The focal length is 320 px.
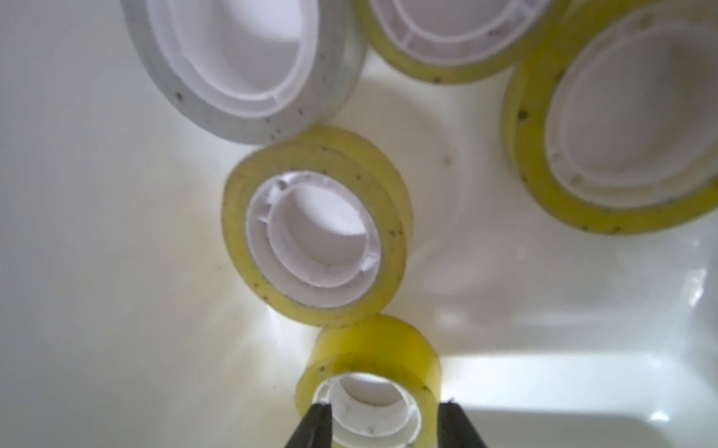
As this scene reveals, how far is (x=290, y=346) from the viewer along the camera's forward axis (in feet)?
0.408

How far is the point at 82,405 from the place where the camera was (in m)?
0.069

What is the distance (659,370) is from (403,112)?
0.108m

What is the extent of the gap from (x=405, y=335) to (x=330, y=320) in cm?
2.5

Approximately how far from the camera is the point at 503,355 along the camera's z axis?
10.3 centimetres

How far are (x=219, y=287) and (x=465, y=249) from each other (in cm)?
7.7

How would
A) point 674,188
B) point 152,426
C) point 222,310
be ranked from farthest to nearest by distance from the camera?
point 222,310 → point 152,426 → point 674,188

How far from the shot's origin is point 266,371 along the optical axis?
12.1 cm

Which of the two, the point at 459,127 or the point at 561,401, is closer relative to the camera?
the point at 459,127

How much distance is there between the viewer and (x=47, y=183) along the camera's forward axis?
0.066 meters

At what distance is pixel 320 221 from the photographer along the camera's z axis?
0.095 m

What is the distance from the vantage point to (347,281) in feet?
0.287

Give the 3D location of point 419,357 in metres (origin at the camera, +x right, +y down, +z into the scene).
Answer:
(0.018, 0.038, 0.095)

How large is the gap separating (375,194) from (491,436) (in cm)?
9.6

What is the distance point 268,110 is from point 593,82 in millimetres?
73

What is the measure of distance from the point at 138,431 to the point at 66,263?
0.041 m

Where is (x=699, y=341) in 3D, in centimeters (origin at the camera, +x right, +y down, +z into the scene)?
(9.9, 3.2, 8.6)

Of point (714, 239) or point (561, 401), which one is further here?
point (561, 401)

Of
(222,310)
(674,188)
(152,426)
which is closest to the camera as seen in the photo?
(674,188)

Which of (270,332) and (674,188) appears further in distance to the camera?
(270,332)

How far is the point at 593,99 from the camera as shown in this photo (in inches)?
2.83

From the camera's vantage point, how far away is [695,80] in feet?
0.205

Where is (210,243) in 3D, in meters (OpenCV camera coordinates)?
(-0.045, 0.006, 0.101)
